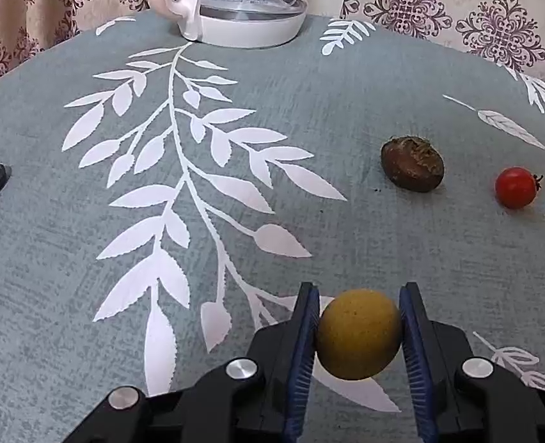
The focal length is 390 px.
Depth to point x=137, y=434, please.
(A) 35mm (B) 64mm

B

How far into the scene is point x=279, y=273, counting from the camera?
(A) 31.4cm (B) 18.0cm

B

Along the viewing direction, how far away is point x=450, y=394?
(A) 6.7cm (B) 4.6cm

A

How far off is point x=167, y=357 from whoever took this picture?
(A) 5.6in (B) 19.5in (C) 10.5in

A

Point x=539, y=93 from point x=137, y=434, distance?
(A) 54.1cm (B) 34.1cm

A

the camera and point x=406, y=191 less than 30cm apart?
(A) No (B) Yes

B

